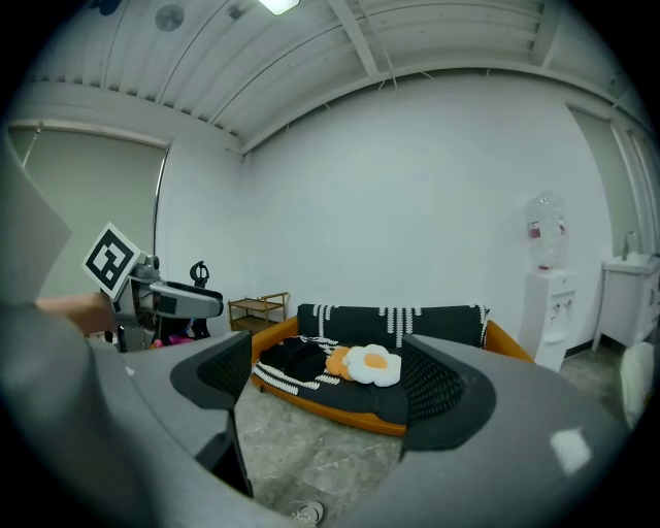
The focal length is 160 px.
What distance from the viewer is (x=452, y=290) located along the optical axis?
909mm

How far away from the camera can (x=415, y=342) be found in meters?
0.068

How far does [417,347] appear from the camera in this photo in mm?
64

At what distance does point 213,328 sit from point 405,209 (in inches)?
85.58

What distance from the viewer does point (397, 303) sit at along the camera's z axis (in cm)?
109.4

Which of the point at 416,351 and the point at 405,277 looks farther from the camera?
the point at 405,277

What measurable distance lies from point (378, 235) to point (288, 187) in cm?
107.3

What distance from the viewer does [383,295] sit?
1.146 metres

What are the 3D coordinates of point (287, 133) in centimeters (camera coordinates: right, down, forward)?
(-49.3, -153.2, 153.5)

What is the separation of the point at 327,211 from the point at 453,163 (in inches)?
42.38

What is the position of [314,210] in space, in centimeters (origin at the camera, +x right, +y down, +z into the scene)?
(-13.3, -46.6, 140.4)

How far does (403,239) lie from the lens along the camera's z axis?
106.2 centimetres

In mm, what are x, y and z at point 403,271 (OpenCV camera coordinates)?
(548, 77, 1070)

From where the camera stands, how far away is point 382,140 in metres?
1.074

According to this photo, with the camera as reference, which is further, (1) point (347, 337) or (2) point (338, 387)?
(1) point (347, 337)

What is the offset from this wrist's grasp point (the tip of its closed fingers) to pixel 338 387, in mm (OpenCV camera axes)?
(61, 605, 577)

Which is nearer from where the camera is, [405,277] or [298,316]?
[405,277]

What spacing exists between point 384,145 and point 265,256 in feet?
5.283

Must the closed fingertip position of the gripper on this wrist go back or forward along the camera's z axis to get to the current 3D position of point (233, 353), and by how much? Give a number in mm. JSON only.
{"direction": "back", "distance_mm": 41}

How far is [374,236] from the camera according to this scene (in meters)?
1.163

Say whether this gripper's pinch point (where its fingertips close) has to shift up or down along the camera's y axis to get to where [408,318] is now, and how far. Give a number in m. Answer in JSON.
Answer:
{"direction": "down", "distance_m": 0.347}

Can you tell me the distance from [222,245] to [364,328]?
172.1 cm

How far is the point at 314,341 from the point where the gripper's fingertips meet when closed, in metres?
1.260

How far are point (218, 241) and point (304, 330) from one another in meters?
1.362

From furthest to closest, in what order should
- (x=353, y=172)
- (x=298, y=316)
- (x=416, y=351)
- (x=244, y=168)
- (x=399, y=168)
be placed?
(x=244, y=168) > (x=298, y=316) > (x=353, y=172) > (x=399, y=168) > (x=416, y=351)

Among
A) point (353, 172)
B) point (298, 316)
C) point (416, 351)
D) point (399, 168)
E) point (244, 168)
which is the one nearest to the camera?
point (416, 351)

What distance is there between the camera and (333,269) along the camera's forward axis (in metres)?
1.337
